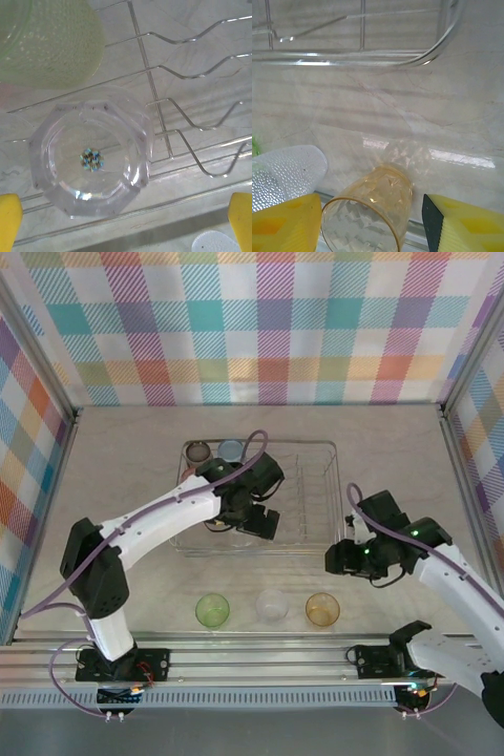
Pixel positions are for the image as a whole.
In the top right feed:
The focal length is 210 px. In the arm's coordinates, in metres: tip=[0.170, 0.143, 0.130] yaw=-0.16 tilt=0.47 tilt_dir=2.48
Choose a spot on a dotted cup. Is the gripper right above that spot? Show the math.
Dotted cup: at (282, 176)
Going straight down, the gripper lands at: (421, 134)
Gap right in the image ≈ -0.119 m
Gap up in the image ≈ -0.035 m
Image right, in the arm's axes = (cos(yaw), sin(yaw)) = (cos(-0.16), sin(-0.16)) = (0.987, -0.159)
Image up, in the arm's axes = (-sin(yaw), cos(yaw)) = (0.159, 0.987)
Move = gap right × image right + gap up × image up = -0.119 × (0.987, -0.159) + (-0.035) × (0.159, 0.987) = (-0.123, -0.016) m
New position = tip + move = (0.170, 0.143) + (-0.123, -0.016) = (0.047, 0.127) m
Length of the move = √((-0.123)² + (-0.016)²) = 0.124 m
Lined up (within 0.02 m)? 0.124 ≥ 0.02, so no
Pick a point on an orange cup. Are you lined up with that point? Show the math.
Orange cup: at (368, 215)
Going straight down, the gripper lands at: (421, 134)
Gap right in the image ≈ -0.034 m
Gap up in the image ≈ -0.063 m
Image right, in the arm's axes = (cos(yaw), sin(yaw)) = (cos(-0.16), sin(-0.16)) = (0.987, -0.159)
Image up, in the arm's axes = (-sin(yaw), cos(yaw)) = (0.159, 0.987)
Move = gap right × image right + gap up × image up = -0.034 × (0.987, -0.159) + (-0.063) × (0.159, 0.987) = (-0.044, -0.057) m
New position = tip + move = (0.170, 0.143) + (-0.044, -0.057) = (0.126, 0.086) m
Length of the move = √((-0.044)² + (-0.057)²) = 0.072 m
Lined up (within 0.02 m)? 0.072 ≥ 0.02, so no
